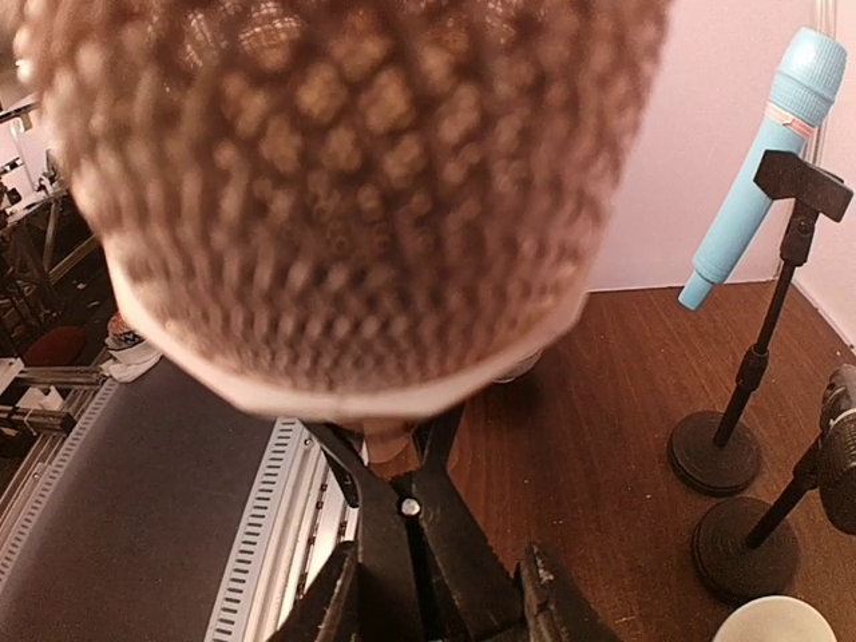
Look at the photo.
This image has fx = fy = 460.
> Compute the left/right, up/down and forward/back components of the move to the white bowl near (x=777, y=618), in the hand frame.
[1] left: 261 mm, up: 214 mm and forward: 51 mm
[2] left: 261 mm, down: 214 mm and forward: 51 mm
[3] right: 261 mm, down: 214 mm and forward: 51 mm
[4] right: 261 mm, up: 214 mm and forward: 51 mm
[3]
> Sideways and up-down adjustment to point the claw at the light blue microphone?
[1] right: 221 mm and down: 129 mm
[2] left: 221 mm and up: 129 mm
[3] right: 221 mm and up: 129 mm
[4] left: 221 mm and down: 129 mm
[3]
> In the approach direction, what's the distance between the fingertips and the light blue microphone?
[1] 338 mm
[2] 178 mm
[2]
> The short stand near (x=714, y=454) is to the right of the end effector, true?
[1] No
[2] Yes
[2]
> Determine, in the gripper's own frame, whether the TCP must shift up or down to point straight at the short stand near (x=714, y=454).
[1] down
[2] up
[1]
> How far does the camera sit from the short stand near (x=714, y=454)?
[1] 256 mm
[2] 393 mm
[2]
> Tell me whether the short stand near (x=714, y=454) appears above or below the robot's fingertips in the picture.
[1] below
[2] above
[2]
